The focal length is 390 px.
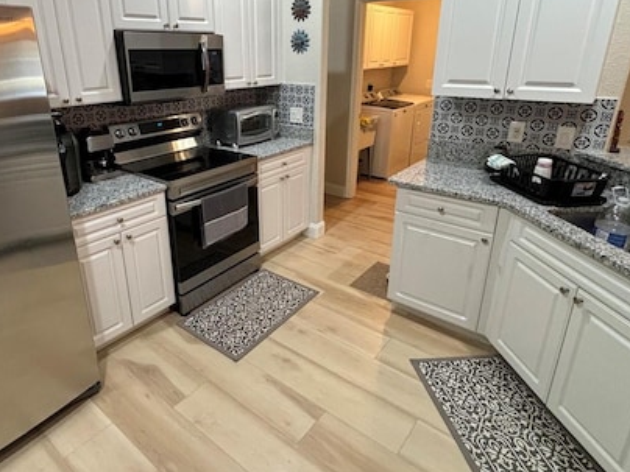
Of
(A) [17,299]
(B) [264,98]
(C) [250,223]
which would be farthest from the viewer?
(B) [264,98]

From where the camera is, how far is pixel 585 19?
192 centimetres

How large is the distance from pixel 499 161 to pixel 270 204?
1560 mm

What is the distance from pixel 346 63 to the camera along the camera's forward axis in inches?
158

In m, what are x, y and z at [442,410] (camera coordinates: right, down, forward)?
(0.58, 0.81, 2.06)

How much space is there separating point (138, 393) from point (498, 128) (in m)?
2.54

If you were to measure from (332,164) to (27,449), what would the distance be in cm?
369

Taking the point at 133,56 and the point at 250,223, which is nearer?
the point at 133,56

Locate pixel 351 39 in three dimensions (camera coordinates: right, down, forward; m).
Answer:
(0.36, -2.06, 3.90)

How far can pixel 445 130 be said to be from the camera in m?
2.61

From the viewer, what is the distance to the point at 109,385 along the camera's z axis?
6.60 ft

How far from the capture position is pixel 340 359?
7.61 ft

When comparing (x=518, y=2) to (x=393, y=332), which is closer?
(x=518, y=2)

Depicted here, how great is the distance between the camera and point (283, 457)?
69.9 inches

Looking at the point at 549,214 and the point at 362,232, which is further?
the point at 362,232

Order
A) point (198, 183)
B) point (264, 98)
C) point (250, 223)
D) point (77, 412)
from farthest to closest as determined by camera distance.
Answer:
point (264, 98) > point (250, 223) > point (198, 183) > point (77, 412)

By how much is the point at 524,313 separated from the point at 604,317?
42cm

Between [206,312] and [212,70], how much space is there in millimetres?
1627

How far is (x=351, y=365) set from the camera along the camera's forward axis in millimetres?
2283

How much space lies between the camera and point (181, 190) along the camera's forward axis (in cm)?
219

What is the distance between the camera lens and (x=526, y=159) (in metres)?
2.35

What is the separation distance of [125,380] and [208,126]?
6.21 ft

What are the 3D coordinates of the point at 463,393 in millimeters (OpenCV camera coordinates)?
(711, 758, 2158)
